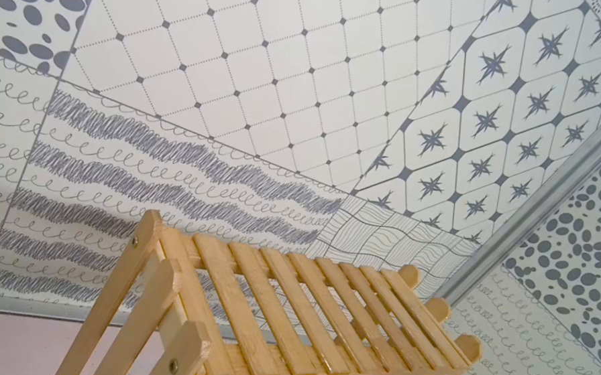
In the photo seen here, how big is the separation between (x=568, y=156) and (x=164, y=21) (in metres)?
0.726

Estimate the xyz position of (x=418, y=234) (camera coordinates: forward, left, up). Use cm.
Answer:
(80.5, -18.7, -7.5)

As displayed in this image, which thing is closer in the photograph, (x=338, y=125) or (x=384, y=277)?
(x=384, y=277)

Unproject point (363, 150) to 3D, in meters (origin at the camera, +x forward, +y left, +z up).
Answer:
(0.625, -0.076, 0.045)

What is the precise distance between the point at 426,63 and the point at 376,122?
85mm

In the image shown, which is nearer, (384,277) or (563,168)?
(384,277)

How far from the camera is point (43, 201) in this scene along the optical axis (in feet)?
1.444

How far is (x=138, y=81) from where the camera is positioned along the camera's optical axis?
42.1 cm

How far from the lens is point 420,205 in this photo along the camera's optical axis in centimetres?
75.3

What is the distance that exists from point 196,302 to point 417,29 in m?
0.427

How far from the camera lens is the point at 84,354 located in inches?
11.04

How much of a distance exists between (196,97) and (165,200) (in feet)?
0.419

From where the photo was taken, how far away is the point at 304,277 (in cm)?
34.2

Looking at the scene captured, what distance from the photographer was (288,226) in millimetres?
640

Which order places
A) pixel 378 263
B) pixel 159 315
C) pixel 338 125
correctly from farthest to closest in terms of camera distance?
pixel 378 263 > pixel 338 125 > pixel 159 315

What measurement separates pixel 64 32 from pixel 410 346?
373 mm

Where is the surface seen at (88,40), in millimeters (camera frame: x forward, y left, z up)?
(377, 190, 124)

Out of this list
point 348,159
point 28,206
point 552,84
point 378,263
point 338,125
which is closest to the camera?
point 28,206

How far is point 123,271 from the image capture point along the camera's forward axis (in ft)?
0.853

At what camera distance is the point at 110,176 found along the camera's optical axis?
46.3cm

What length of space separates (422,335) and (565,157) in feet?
1.952

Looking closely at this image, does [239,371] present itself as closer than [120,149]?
Yes

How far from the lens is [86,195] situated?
46.1 cm
